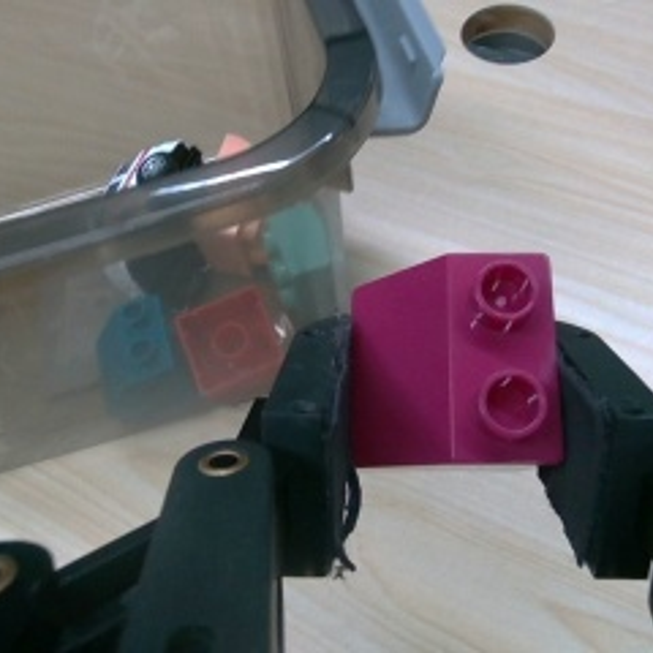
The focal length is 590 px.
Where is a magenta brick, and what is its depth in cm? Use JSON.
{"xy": [453, 322], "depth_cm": 8.5}
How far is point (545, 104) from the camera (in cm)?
29.1
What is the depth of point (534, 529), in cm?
20.0
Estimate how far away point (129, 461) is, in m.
0.221
